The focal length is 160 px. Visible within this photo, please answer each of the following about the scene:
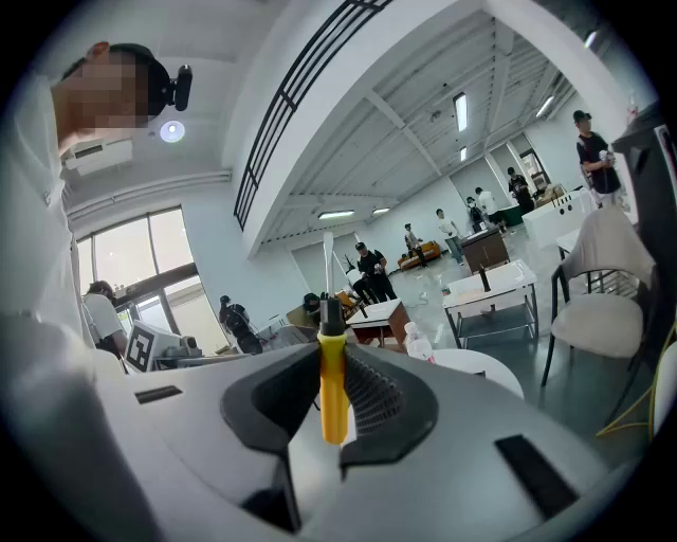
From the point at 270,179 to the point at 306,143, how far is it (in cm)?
86.6

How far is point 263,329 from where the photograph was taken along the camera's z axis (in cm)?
289.4

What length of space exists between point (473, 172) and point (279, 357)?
604.7 cm

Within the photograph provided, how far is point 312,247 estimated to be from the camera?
5.04 meters

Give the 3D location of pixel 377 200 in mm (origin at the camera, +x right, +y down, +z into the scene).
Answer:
(1239, -1950, 4486)

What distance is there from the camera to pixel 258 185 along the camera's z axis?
2.26 metres

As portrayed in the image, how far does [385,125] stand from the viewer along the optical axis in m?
1.79

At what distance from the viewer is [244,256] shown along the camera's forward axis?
3506 millimetres

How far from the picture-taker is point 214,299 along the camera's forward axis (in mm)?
2864

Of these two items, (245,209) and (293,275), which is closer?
(245,209)

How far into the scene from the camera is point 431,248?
502.1 cm

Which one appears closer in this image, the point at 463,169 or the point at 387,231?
the point at 463,169

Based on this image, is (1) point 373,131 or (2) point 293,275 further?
(2) point 293,275

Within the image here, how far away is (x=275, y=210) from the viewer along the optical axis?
7.577 feet

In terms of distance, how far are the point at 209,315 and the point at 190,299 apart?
571 millimetres

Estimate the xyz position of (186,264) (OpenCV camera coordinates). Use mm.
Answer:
(-3330, -38, 2804)

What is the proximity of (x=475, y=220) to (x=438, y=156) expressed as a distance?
2147mm
